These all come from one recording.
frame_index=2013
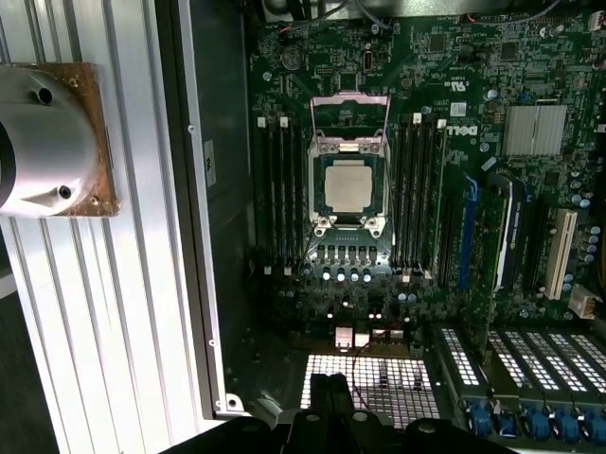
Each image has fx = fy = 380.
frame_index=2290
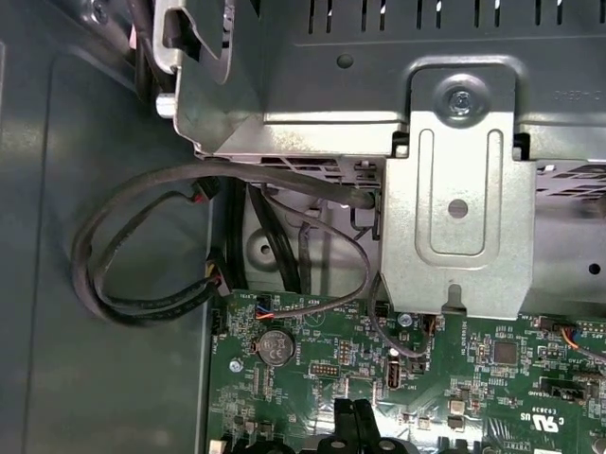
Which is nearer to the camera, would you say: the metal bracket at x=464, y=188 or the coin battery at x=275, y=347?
metal bracket
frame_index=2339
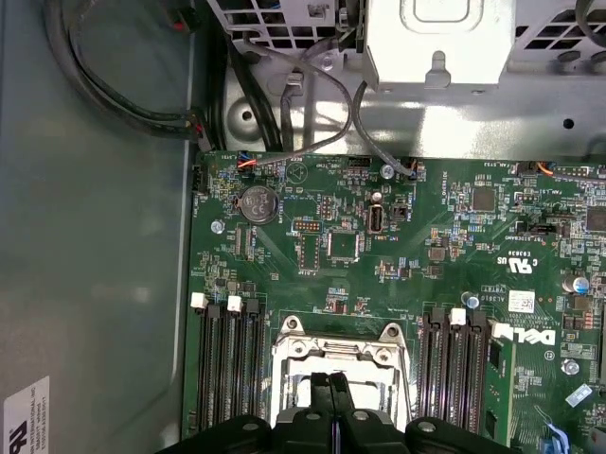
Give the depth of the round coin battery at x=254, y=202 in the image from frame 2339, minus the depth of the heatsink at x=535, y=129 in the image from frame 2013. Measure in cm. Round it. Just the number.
-11
